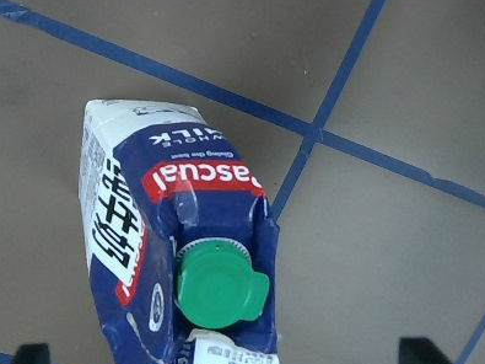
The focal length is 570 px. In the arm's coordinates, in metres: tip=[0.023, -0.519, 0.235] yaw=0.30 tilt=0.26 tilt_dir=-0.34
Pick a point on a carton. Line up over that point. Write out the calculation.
Carton: pixel (183, 264)
Where the gripper would land: (182, 272)
Error right in the image ≈ 0.001 m
Error up in the image ≈ 0.001 m
Image right, in the arm's axes = (cos(yaw), sin(yaw)) = (cos(0.30), sin(0.30)) = (0.955, 0.296)
Image up, in the arm's axes = (-sin(yaw), cos(yaw)) = (-0.296, 0.955)
Move = error right × image right + error up × image up = 0.001 × (0.955, 0.296) + 0.001 × (-0.296, 0.955) = (0.001, 0.001) m
Goal = tip + move = (0.023, -0.519) + (0.001, 0.001) = (0.024, -0.518) m
Distance to move = √(0.001² + 0.001²) = 0.001 m
Lined up before the move (within 0.02 m)? 0.001 < 0.02, so yes
